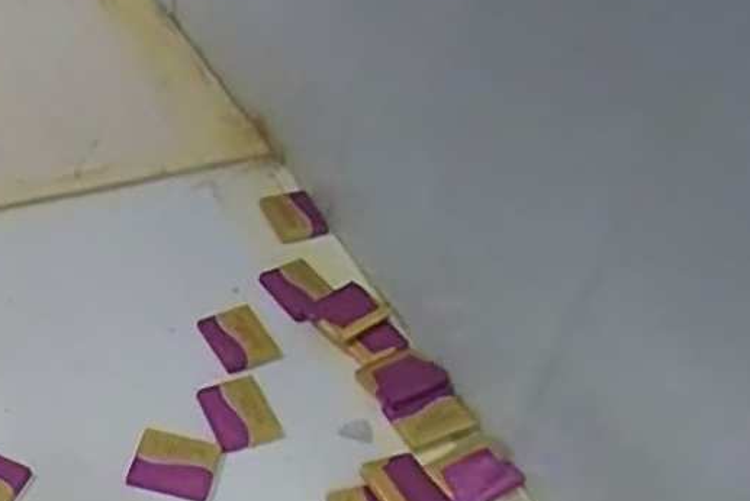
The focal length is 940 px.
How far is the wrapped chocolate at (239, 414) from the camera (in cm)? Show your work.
Edge pixels: (223, 381), (255, 446)
True size: about 3.7 cm
Size in the image = sqrt((255 - 223)^2 + (446 - 381)^2) = 72 px
Distance = focal length * true size / size in the image = 940 * 3.7 / 72 = 48.3 cm
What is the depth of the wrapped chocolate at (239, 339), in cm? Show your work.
Edge pixels: (197, 322), (280, 357)
True size: about 5.0 cm
Size in the image = sqrt((280 - 197)^2 + (357 - 322)^2) = 90 px
Distance = focal length * true size / size in the image = 940 * 5.0 / 90 = 52.2 cm
